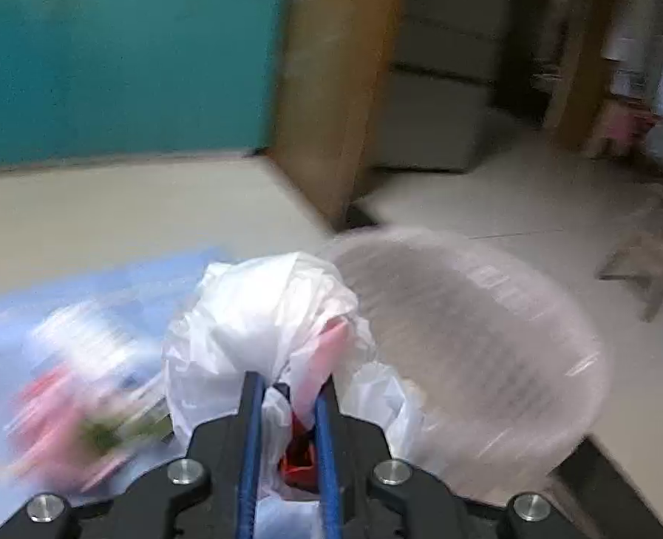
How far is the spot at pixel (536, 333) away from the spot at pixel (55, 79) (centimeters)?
~165.1 cm

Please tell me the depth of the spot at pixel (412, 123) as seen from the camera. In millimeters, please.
The spot at pixel (412, 123) sits about 1791 mm away.

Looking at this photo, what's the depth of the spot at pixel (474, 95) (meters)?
Around 1.837 m.

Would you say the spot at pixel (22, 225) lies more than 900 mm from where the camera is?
Yes.

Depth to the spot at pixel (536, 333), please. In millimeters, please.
It's 419 mm away.

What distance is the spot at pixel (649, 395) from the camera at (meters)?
Roughly 1.095 m.

